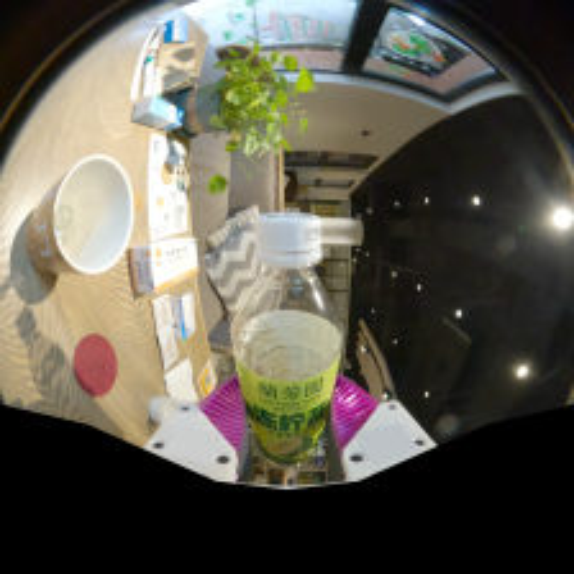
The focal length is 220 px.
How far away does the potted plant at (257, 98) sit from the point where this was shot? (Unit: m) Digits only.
0.31
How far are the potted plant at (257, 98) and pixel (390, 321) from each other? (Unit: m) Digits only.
4.46
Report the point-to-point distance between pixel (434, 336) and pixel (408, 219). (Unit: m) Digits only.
1.92
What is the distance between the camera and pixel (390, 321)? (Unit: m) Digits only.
4.10
